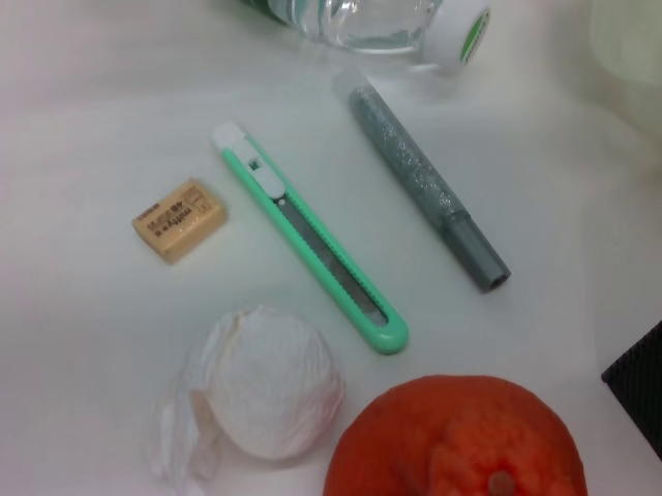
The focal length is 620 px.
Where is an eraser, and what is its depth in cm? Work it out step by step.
Pixel: (173, 226)
Opposite edges: (149, 245), (213, 195)
Span in the image = √((213 - 149)² + (245 - 195)²) = 81 px
Actual span ≈ 3.3 cm
Depth = focal length · actual span / span in the image = 620 · 3.3 / 81 = 25.3 cm
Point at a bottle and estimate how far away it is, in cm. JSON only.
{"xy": [442, 30], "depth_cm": 27.8}
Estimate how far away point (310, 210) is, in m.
0.26
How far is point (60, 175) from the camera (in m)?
0.28
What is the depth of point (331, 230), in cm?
26.7
